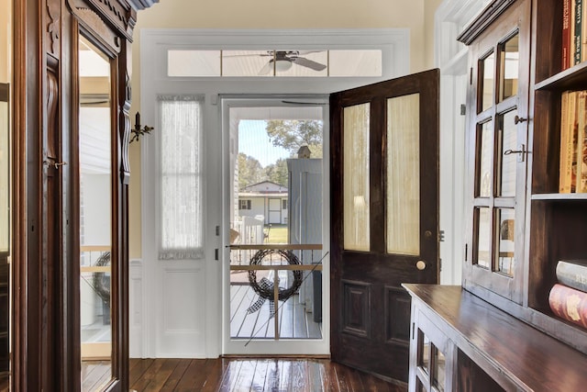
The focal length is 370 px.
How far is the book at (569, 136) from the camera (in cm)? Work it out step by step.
Opposite edges: (570, 92), (566, 192)
Real size ~ 29.3 cm
Size in pixels = sqrt((570 - 566)**2 + (192 - 92)**2) = 100 px
Distance from the camera = focal length * real size / size in pixels = 370 * 29.3 / 100 = 108.4 cm
